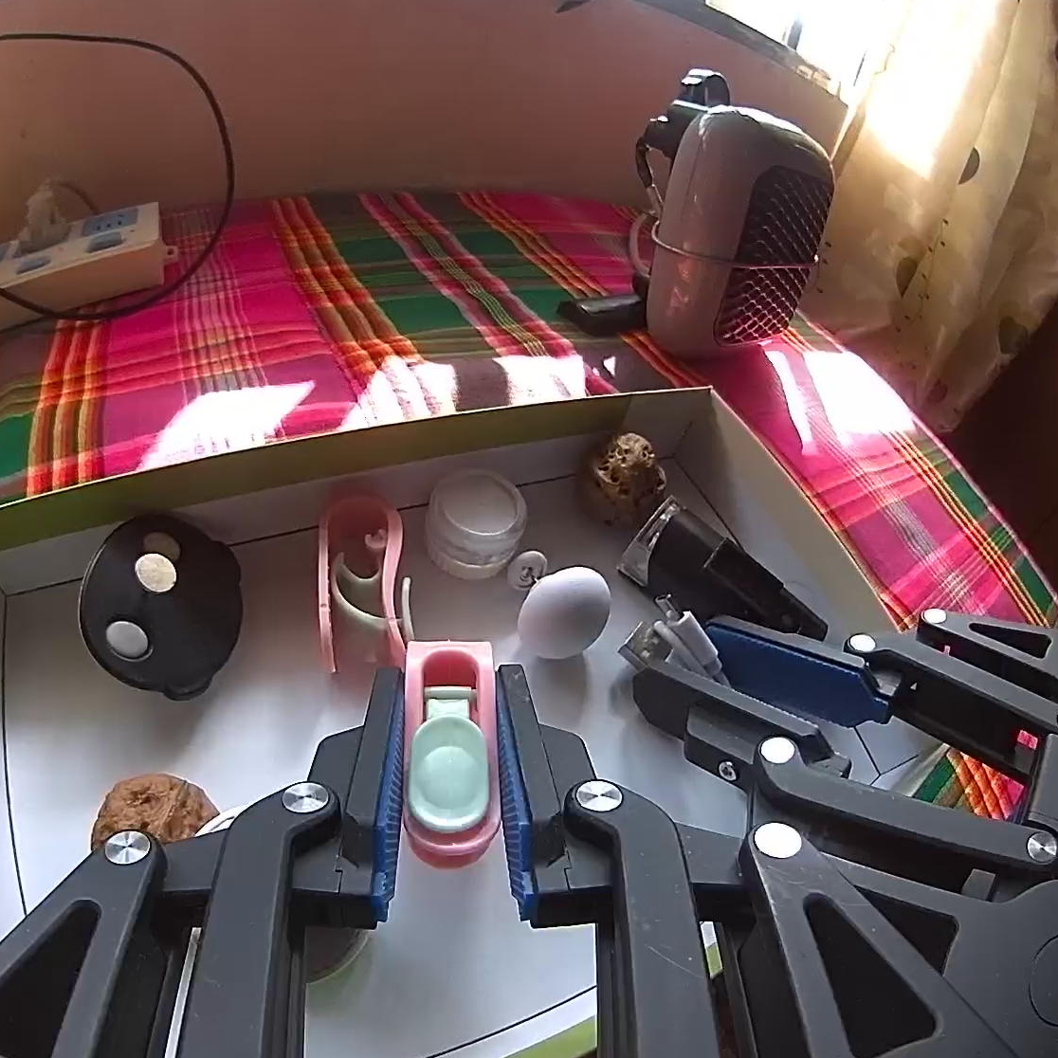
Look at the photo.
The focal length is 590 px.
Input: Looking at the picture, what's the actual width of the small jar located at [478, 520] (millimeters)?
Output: 26 millimeters
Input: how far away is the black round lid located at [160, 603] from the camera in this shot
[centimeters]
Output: 12.4 centimeters
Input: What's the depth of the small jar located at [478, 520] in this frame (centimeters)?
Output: 15.5 centimeters
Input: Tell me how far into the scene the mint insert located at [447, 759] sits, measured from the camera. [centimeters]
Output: 10.3 centimeters
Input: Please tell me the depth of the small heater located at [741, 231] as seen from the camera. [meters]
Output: 0.206 meters
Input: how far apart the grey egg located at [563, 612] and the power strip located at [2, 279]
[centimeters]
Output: 30.4 centimeters
